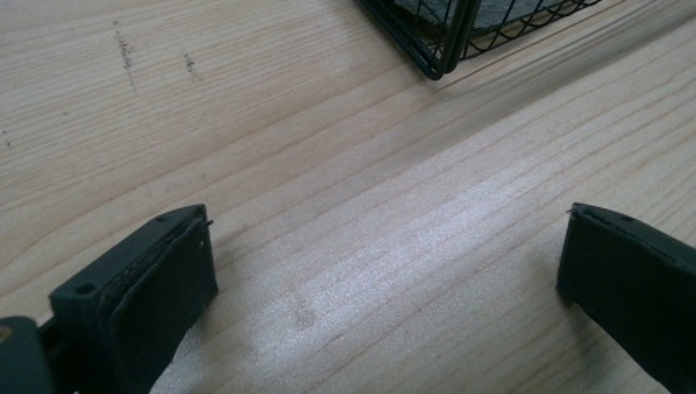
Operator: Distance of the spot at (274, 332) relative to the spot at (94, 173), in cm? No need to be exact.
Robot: roughly 8 centimeters
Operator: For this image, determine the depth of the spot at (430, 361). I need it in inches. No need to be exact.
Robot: The camera is 3 inches from the spot at (430, 361).
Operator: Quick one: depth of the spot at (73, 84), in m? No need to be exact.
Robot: 0.13 meters, roughly.
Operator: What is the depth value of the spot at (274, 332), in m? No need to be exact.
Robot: Approximately 0.09 meters.
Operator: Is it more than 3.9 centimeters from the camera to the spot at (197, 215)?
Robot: yes
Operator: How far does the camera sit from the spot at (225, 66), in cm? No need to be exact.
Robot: Approximately 13 centimeters.
